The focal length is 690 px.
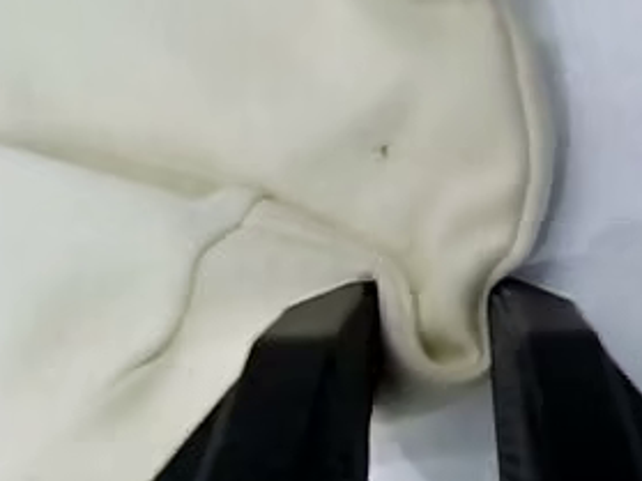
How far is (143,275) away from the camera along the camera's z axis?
0.12 meters

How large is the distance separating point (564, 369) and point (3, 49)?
12.4cm

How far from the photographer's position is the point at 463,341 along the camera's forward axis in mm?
88

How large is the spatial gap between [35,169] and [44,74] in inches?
0.66

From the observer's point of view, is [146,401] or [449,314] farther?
[146,401]

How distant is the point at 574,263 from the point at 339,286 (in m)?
0.03

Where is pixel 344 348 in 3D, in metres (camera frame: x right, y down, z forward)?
(0.002, 0.011, 0.075)

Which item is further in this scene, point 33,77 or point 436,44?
point 33,77

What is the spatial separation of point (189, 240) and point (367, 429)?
0.05 meters

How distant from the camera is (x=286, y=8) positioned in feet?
0.37

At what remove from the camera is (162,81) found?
4.83 inches

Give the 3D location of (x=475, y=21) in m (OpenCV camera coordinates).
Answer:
(0.021, -0.030, 0.097)

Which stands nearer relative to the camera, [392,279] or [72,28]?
[392,279]

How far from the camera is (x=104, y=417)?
0.12 m

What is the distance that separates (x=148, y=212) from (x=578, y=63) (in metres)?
0.07

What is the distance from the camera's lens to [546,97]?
99mm

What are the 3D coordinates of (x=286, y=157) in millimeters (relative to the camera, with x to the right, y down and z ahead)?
(-5, -12, 107)

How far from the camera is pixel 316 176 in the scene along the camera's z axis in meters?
0.10

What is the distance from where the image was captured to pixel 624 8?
9.8 centimetres

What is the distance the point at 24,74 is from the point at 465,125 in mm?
87

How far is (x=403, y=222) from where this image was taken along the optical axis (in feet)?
0.31
